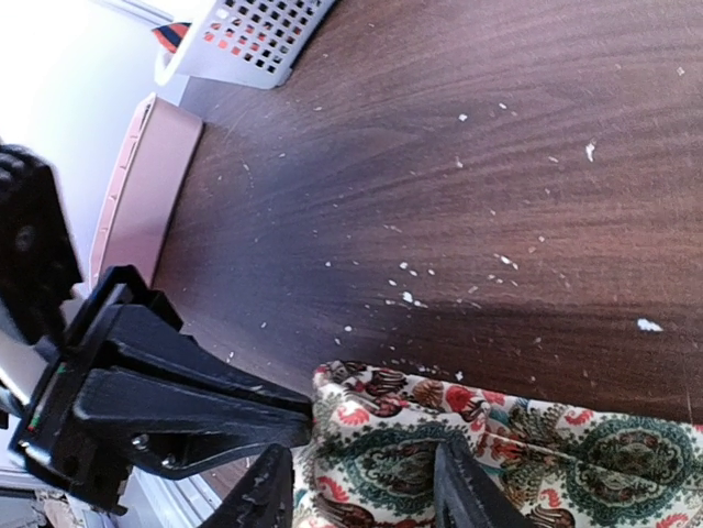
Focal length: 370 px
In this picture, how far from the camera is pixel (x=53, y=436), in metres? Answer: Estimated at 0.084 m.
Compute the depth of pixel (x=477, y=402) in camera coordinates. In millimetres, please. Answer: The camera is 123 mm from pixel (x=477, y=402).
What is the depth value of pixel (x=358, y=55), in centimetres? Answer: It's about 24.2 cm away.
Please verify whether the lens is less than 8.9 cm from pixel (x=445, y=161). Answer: no
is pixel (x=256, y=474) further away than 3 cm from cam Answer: yes
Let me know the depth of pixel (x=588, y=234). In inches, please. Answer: Roughly 4.6 in from the viewpoint.
